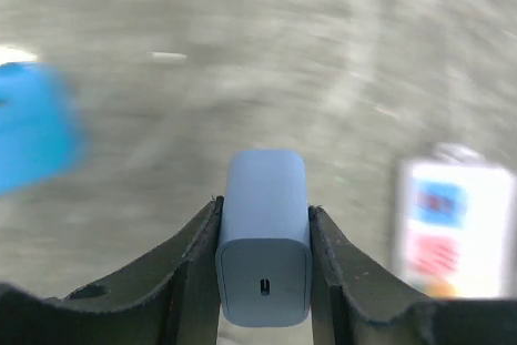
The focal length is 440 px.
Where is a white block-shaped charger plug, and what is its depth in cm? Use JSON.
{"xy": [262, 259], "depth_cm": 12.1}
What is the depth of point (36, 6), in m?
0.212
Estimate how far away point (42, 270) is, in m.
0.230
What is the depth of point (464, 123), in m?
0.391
